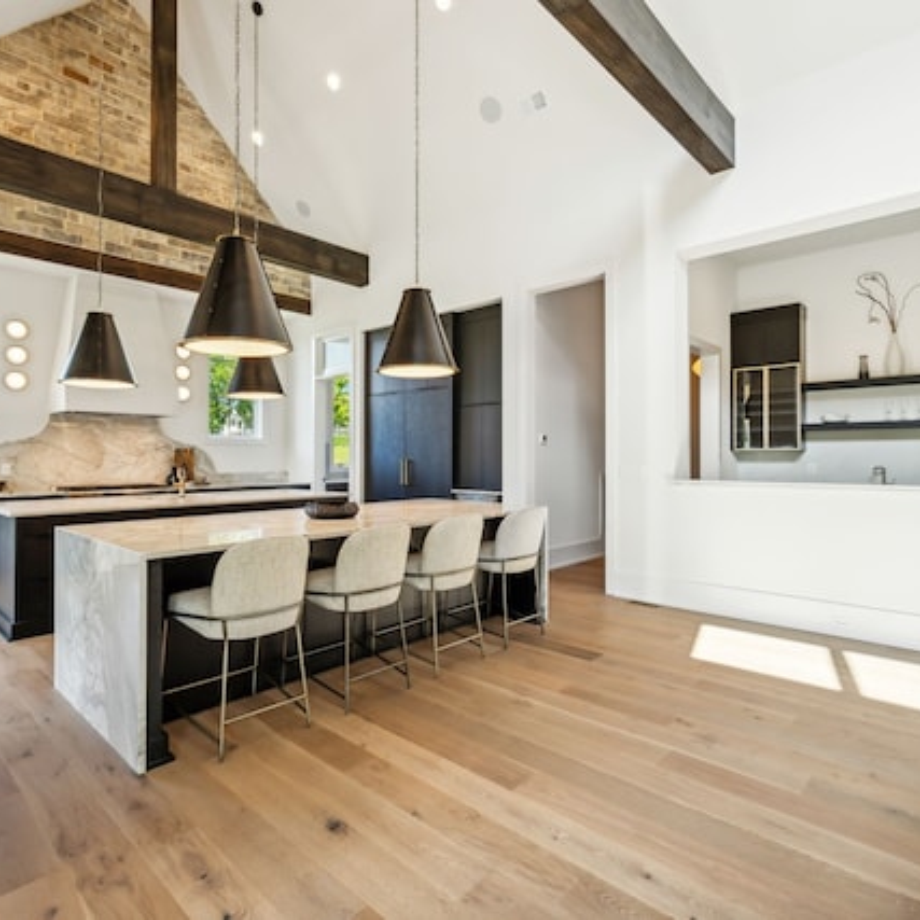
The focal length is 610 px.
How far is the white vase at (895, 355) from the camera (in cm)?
532.0
